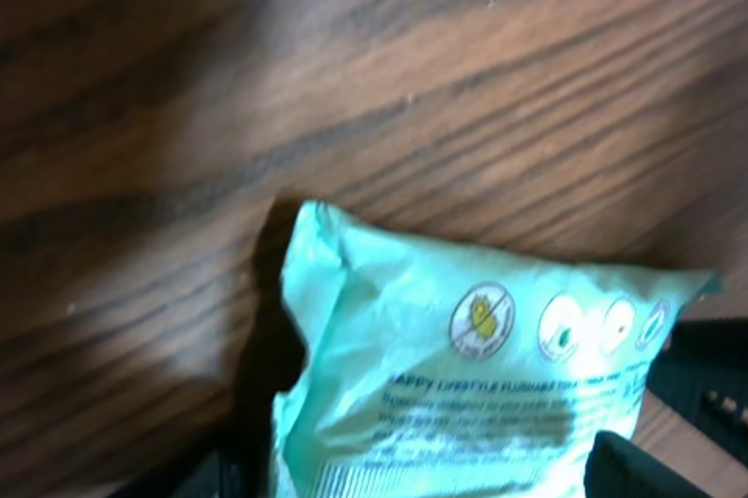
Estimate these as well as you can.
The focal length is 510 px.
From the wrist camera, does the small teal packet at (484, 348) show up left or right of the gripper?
Right
